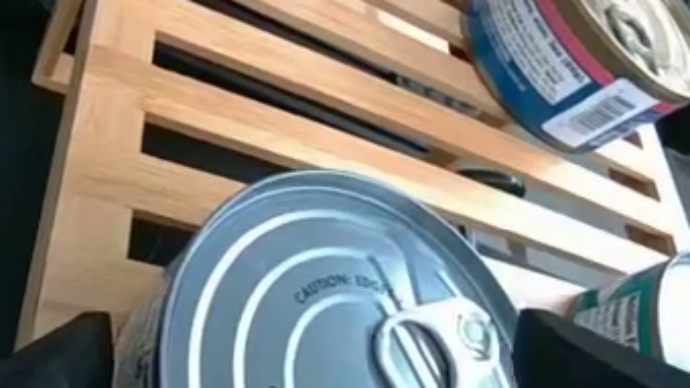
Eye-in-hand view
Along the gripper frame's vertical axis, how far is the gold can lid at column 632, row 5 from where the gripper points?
Up: 5.0 cm
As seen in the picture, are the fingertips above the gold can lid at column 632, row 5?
No
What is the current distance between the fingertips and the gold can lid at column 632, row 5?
Roughly 19.9 cm
